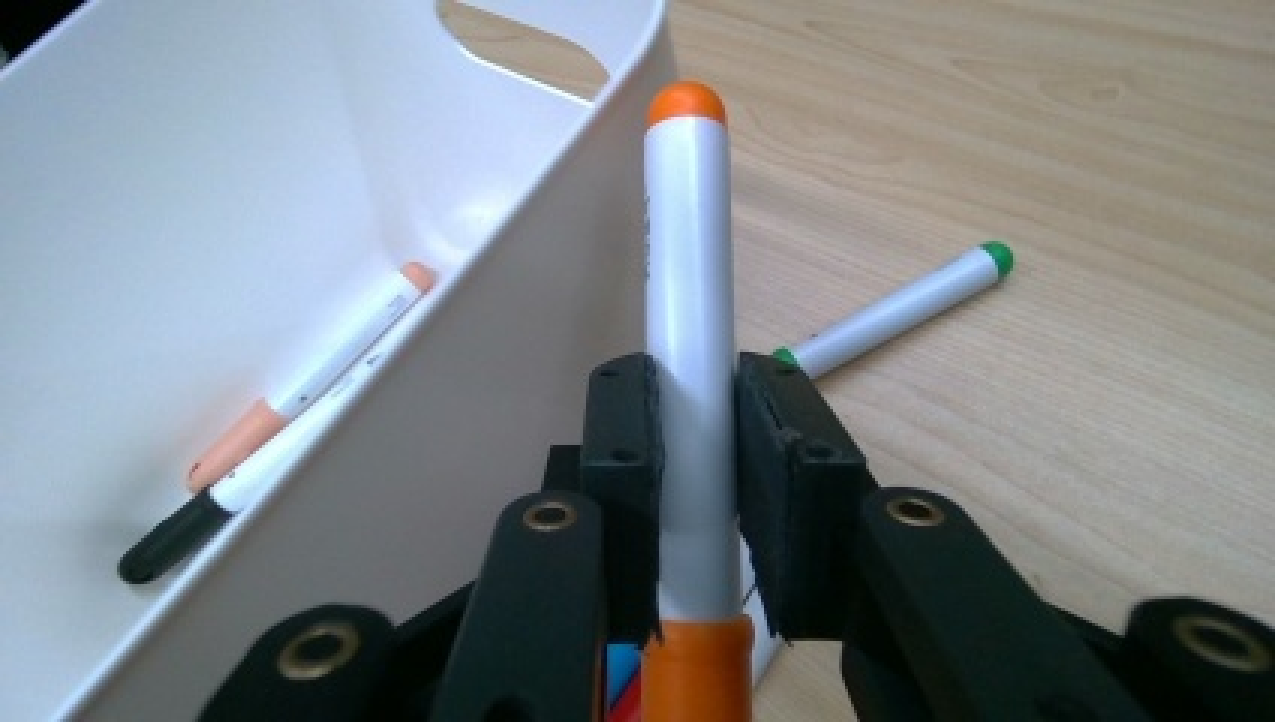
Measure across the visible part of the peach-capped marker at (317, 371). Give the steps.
Physical size: about 13.4 cm
Edge pixels: (190, 489), (429, 269)
Size in pixels = sqrt((429 - 190)^2 + (489 - 269)^2) = 325 px
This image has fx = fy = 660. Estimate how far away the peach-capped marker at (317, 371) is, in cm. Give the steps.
Distance from the camera = focal length * physical size / size in pixels = 660 * 13.4 / 325 = 27.2 cm
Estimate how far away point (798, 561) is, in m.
0.073
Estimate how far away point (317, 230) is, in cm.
27.7
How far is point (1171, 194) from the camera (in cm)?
24.2
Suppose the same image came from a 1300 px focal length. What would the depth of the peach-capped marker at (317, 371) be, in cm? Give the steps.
Distance from the camera = focal length * physical size / size in pixels = 1300 * 13.4 / 325 = 53.6 cm
